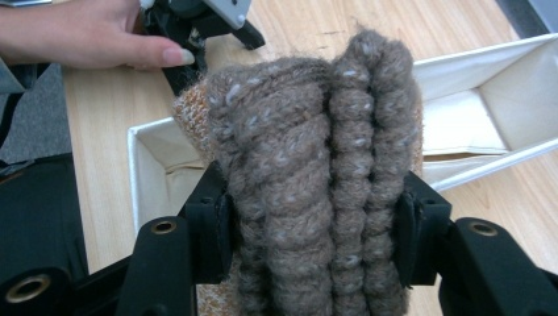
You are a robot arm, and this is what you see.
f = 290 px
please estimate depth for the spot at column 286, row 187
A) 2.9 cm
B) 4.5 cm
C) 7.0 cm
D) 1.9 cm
C
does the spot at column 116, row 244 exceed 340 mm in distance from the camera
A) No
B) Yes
A
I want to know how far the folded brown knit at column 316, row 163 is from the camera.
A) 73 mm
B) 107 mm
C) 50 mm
A
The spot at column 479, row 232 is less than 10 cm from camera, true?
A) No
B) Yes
B
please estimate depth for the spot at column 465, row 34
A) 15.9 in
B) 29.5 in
A
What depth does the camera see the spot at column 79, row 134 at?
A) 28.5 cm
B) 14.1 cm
A
